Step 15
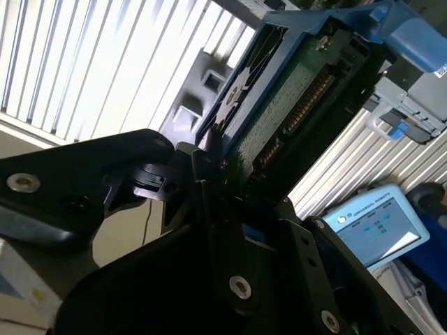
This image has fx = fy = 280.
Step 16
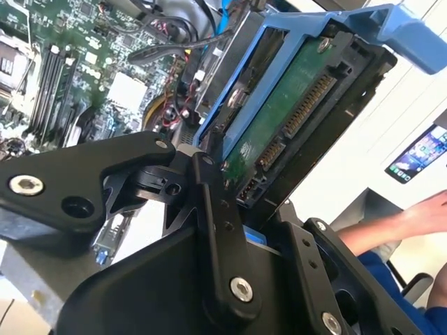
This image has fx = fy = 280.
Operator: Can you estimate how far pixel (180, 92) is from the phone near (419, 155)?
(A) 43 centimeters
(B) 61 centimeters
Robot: (B)
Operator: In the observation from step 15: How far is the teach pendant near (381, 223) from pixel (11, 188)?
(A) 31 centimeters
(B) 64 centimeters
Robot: (B)
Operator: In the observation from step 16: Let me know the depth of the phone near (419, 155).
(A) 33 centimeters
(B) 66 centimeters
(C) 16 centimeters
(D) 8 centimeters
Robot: (B)
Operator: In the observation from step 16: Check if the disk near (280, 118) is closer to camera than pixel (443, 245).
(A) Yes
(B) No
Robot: (A)
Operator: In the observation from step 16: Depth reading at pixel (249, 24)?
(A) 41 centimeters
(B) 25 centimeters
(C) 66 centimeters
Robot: (B)
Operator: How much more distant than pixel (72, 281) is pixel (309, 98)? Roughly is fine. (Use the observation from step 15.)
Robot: 4 centimeters.
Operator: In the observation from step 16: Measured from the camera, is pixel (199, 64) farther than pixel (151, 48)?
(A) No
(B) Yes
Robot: (B)
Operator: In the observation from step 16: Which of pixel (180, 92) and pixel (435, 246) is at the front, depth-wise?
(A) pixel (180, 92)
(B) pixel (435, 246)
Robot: (A)
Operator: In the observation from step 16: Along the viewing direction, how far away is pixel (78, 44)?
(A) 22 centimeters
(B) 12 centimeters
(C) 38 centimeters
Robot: (C)
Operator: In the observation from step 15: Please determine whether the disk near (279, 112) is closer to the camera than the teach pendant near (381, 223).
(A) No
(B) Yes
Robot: (B)
